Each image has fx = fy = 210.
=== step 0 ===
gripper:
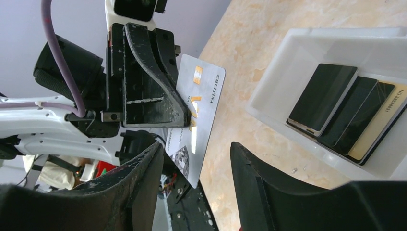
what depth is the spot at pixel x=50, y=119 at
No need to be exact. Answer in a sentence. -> From where the picture was taken, the spot at pixel x=50, y=119 is about 0.32 meters away.
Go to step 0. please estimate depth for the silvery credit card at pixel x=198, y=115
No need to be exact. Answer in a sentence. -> Relative to the camera, the silvery credit card at pixel x=198, y=115 sits at a depth of 0.14 meters.
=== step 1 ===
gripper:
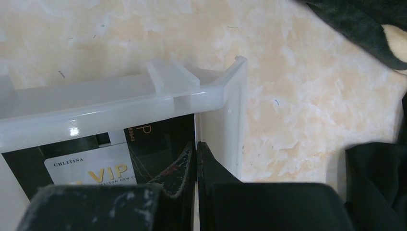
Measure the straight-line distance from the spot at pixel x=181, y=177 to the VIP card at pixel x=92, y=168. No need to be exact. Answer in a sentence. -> In the real scene, the spot at pixel x=181, y=177 and the VIP card at pixel x=92, y=168 are separated by 0.10 meters, point to point.
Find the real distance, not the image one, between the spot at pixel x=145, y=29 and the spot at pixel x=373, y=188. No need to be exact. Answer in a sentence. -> distance from the spot at pixel x=145, y=29 to the spot at pixel x=373, y=188 is roughly 0.27 meters
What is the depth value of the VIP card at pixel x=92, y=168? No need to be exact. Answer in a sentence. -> The picture puts the VIP card at pixel x=92, y=168 at a depth of 0.15 meters.
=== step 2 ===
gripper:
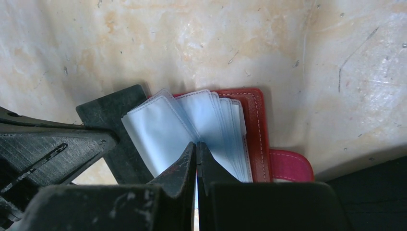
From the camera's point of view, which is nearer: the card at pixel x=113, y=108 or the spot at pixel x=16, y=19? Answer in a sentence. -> Measured from the camera, the closer of the card at pixel x=113, y=108 and the spot at pixel x=16, y=19 is the card at pixel x=113, y=108.
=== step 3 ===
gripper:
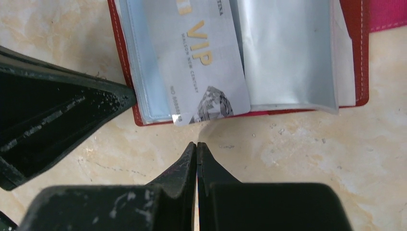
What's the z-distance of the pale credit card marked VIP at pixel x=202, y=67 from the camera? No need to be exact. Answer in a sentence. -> Measured from the camera, the pale credit card marked VIP at pixel x=202, y=67 is 0.13 meters away.
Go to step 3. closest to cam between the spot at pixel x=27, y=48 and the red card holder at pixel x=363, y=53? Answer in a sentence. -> The nearer to the camera, of the spot at pixel x=27, y=48 and the red card holder at pixel x=363, y=53, is the red card holder at pixel x=363, y=53.
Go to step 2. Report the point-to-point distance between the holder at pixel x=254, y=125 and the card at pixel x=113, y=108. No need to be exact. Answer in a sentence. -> The real-world distance between the holder at pixel x=254, y=125 and the card at pixel x=113, y=108 is approximately 0.11 meters.
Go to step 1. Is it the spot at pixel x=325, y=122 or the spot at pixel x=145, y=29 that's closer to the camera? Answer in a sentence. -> Checking the spot at pixel x=325, y=122 against the spot at pixel x=145, y=29, the one with less depth is the spot at pixel x=145, y=29.
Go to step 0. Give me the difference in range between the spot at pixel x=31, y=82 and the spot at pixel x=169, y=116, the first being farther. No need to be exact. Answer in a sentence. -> The depth gap between the spot at pixel x=169, y=116 and the farther spot at pixel x=31, y=82 is 0.43 meters.
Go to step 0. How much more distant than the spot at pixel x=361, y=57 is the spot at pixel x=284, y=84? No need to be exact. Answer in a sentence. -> The difference in camera distance, the spot at pixel x=284, y=84 minus the spot at pixel x=361, y=57, is 0.07 meters.
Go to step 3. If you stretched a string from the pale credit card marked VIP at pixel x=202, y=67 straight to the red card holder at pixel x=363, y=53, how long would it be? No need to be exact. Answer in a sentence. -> The pale credit card marked VIP at pixel x=202, y=67 and the red card holder at pixel x=363, y=53 sit about 0.10 meters from each other.
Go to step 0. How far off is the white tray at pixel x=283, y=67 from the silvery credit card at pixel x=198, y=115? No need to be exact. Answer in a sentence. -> The silvery credit card at pixel x=198, y=115 and the white tray at pixel x=283, y=67 are 0.18 meters apart.
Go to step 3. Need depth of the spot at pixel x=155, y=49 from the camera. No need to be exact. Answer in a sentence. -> Looking through the camera, the spot at pixel x=155, y=49 is about 0.14 meters away.
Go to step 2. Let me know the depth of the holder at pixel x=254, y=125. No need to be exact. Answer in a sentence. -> The picture puts the holder at pixel x=254, y=125 at a depth of 0.12 meters.
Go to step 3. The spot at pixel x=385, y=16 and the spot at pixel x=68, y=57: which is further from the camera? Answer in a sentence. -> Of the spot at pixel x=385, y=16 and the spot at pixel x=68, y=57, the more remote from the camera is the spot at pixel x=68, y=57.
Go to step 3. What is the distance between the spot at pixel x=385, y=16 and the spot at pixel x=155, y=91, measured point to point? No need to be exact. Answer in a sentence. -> Measured point to point, the spot at pixel x=385, y=16 and the spot at pixel x=155, y=91 are 0.15 meters apart.
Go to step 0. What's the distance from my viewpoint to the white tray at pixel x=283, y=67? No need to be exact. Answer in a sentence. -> The camera is separated from the white tray at pixel x=283, y=67 by 0.27 meters.
